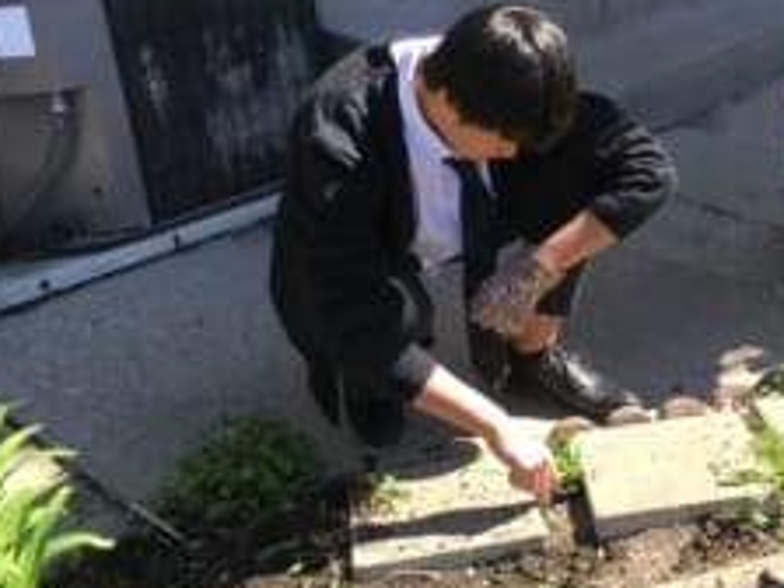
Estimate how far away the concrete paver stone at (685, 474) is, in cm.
261.9
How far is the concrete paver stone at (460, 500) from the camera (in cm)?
252.5
